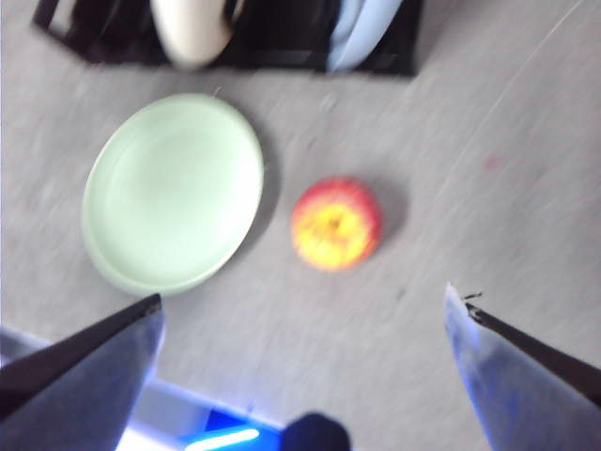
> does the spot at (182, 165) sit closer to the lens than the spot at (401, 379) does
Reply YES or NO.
NO
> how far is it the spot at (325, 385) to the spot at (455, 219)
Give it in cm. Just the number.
17.3
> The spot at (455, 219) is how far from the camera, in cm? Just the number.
34.5
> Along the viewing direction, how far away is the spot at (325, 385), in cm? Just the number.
34.7
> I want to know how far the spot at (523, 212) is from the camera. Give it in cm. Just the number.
33.0
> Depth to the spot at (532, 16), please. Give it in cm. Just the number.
36.2
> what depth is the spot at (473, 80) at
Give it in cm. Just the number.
36.6
